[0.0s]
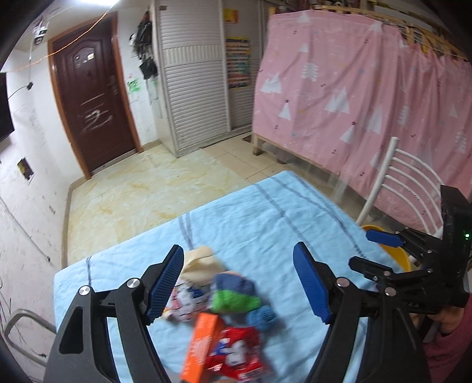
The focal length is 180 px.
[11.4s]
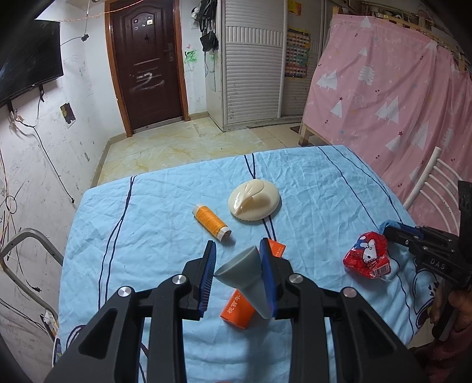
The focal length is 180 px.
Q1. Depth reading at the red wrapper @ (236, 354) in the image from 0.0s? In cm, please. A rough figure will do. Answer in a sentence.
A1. Looking through the camera, the red wrapper @ (236, 354) in the image from 0.0s is about 13 cm away.

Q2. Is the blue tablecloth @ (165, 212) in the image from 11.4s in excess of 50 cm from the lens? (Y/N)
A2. N.

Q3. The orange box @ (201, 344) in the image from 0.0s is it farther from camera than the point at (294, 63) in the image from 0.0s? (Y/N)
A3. N.

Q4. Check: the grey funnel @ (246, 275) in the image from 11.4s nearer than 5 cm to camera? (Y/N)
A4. N.

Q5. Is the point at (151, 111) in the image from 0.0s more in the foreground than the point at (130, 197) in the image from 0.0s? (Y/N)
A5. N.

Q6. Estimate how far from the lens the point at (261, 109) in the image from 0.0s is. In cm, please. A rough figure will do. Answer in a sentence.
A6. Along the camera's viewing axis, the point at (261, 109) in the image from 0.0s is 150 cm out.

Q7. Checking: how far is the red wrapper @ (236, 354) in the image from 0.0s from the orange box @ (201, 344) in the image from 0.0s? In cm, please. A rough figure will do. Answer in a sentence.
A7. The actual distance between the red wrapper @ (236, 354) in the image from 0.0s and the orange box @ (201, 344) in the image from 0.0s is close to 4 cm.

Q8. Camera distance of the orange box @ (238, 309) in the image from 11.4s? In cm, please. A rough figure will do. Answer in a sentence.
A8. From where the picture was taken, the orange box @ (238, 309) in the image from 11.4s is about 13 cm away.

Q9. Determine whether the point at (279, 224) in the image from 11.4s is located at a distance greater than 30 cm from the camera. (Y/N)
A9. N.

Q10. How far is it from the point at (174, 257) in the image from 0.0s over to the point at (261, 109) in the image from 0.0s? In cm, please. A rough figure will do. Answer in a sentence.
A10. The estimated distance from the point at (261, 109) in the image from 0.0s to the point at (174, 257) in the image from 0.0s is 167 cm.

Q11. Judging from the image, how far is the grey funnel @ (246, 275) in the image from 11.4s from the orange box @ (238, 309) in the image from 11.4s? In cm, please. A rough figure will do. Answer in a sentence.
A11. The grey funnel @ (246, 275) in the image from 11.4s and the orange box @ (238, 309) in the image from 11.4s sit about 6 cm from each other.

